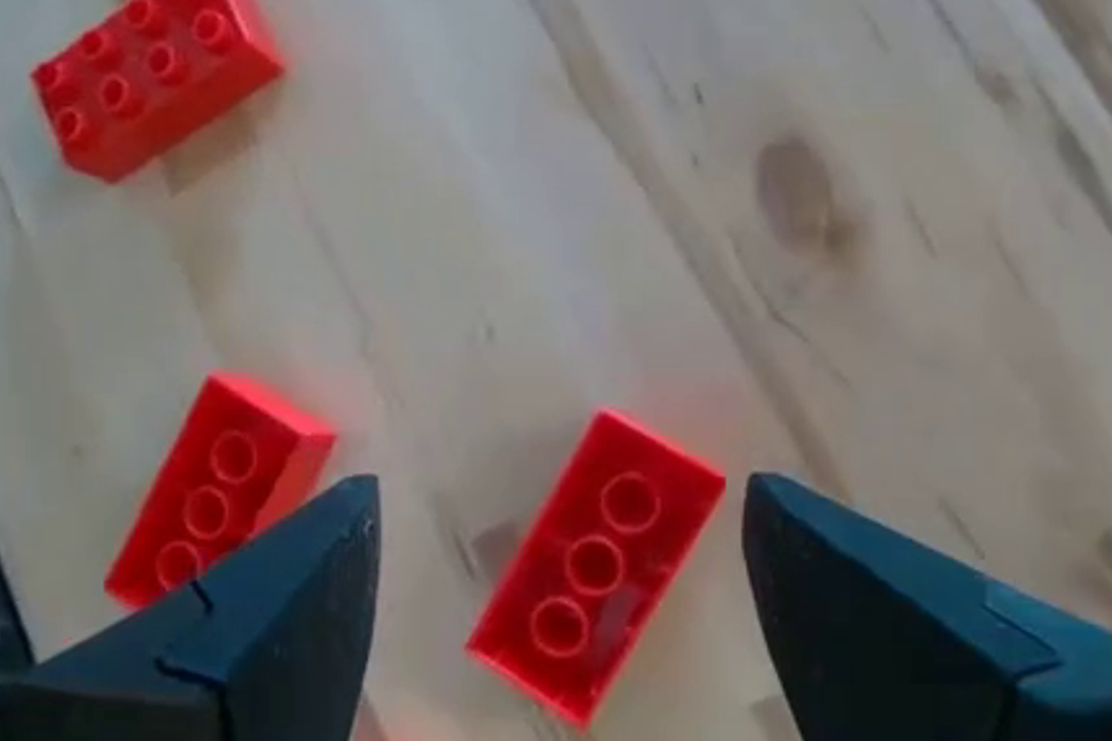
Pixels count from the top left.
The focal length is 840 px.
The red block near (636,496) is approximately 3.2 cm in width.
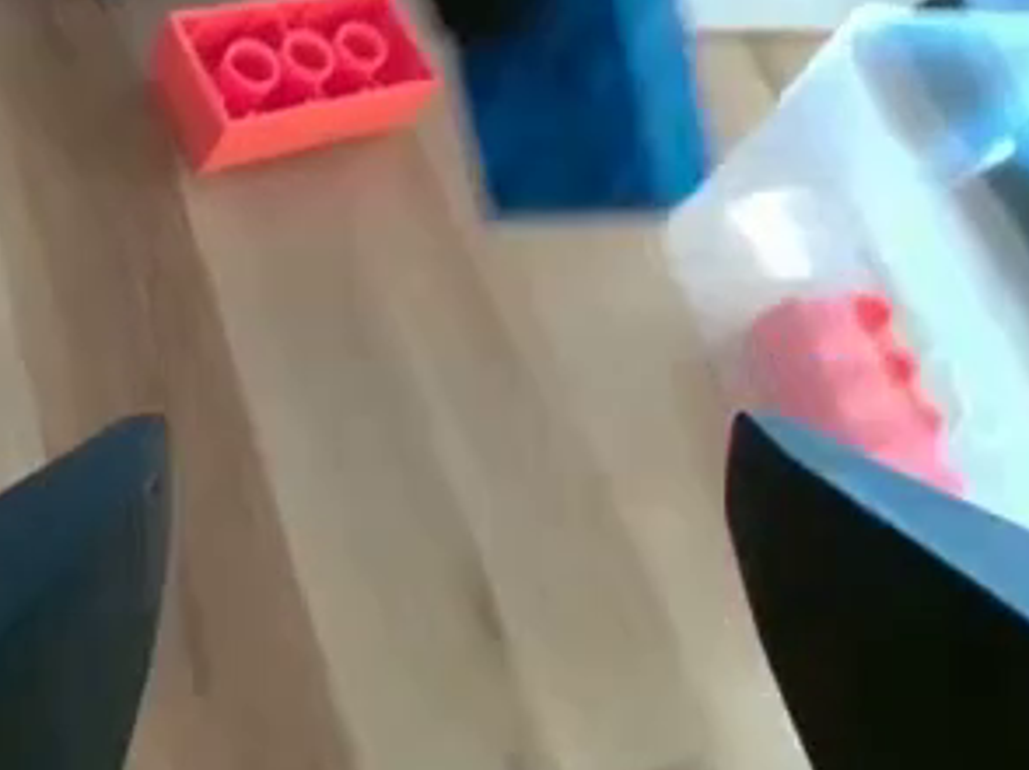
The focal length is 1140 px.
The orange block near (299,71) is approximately 3.7 cm in width.
